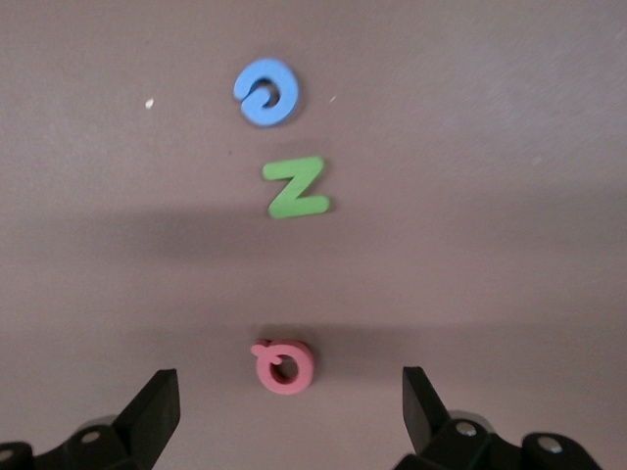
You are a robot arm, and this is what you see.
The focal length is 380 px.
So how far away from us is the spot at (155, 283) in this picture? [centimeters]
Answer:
22.4cm.
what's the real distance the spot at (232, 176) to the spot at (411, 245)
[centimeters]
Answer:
10.4cm.
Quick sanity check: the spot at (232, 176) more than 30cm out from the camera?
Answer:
No.
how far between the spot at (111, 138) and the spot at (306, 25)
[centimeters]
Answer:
12.3cm.
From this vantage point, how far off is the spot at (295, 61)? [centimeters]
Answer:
19.3cm.
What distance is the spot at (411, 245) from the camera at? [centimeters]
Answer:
20.3cm.
